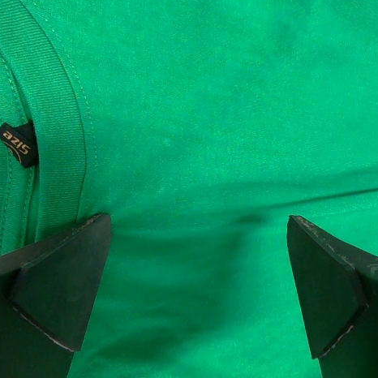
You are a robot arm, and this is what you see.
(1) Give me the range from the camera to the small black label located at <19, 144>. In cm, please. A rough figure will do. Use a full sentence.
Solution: The small black label located at <19, 144> sits 12 cm from the camera.
